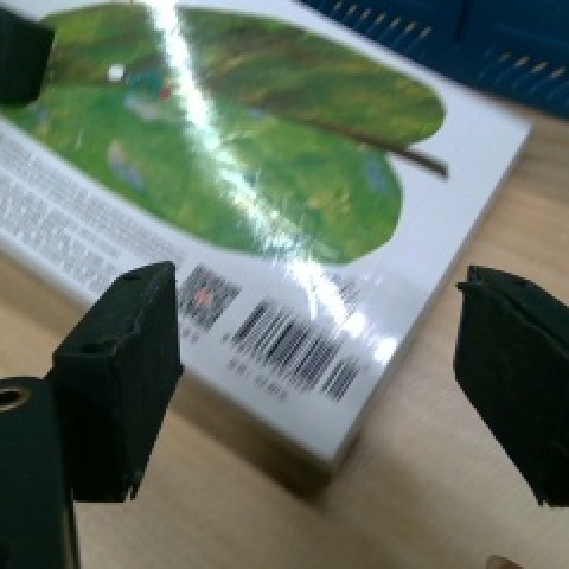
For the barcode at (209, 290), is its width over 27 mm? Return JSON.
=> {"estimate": false}
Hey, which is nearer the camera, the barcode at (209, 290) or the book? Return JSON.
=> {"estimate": "barcode"}
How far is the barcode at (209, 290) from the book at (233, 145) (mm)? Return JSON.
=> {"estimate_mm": 49}
